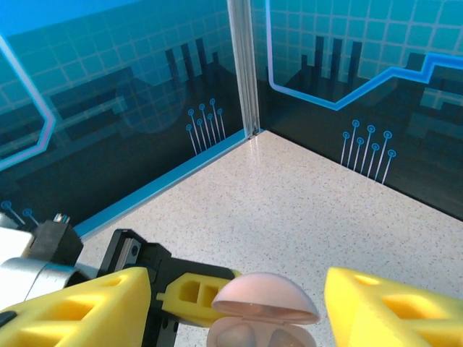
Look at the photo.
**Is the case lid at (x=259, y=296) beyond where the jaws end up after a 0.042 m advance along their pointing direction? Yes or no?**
No.

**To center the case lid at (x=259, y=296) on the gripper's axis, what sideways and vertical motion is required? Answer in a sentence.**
To center the case lid at (x=259, y=296) on the tool axis, the gripper moves 0.010 m to the right and 0.027 m down.

